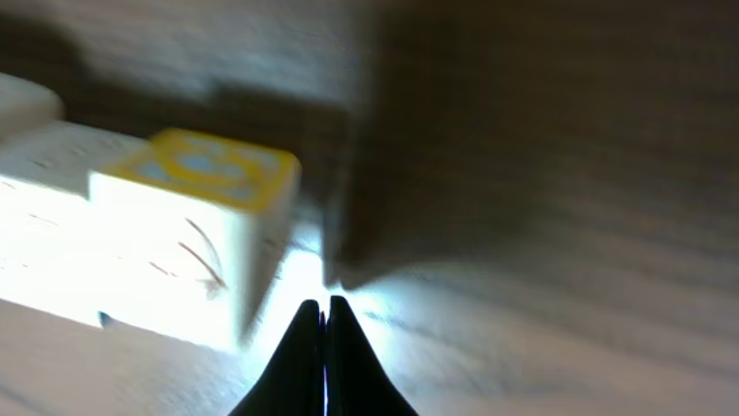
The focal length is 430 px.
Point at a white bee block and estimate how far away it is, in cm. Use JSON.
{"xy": [25, 238], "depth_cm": 7.8}
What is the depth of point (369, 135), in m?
0.09
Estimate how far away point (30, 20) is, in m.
0.10
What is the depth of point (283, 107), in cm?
9.1
